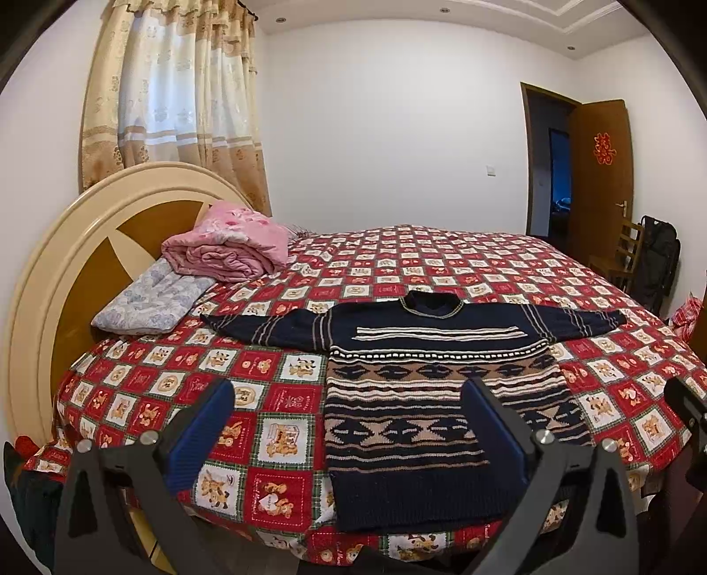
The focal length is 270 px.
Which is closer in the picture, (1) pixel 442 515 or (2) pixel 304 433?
(1) pixel 442 515

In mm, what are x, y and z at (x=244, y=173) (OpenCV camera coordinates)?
(-678, -860, 1573)

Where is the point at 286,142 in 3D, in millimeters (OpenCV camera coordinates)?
(-515, -1379, 2015)

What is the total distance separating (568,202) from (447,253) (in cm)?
416.4

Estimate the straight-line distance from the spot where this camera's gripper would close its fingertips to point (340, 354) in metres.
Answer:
0.389

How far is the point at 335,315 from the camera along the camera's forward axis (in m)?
0.670

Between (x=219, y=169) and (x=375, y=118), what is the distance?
1.398 meters

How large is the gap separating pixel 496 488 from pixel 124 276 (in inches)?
44.75

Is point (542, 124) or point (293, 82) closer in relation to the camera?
point (293, 82)

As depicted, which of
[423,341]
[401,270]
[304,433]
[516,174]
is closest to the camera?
[304,433]

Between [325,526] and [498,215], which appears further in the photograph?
[498,215]

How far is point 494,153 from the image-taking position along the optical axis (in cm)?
196.2

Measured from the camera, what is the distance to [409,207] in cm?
223.0

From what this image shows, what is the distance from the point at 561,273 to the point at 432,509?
1.059m

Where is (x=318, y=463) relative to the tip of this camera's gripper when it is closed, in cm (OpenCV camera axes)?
(-3.6, 18.5, 19.0)

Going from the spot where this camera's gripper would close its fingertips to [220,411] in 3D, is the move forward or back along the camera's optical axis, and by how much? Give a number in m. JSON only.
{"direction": "back", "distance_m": 0.033}

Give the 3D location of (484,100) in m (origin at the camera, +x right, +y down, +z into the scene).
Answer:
(1.291, -1.870, 1.737)

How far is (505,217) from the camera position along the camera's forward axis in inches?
86.58

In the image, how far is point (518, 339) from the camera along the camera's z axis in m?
0.501

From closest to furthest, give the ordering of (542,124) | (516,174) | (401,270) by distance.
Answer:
1. (401,270)
2. (516,174)
3. (542,124)

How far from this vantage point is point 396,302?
0.690 m

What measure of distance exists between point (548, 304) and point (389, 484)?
0.674 meters

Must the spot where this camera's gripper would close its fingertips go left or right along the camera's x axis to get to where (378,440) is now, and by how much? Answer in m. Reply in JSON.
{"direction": "right", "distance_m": 0.045}

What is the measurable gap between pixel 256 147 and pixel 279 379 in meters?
1.721

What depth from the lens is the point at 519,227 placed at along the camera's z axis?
2.220 meters

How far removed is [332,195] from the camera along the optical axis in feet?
7.229

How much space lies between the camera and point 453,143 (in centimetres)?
197.3
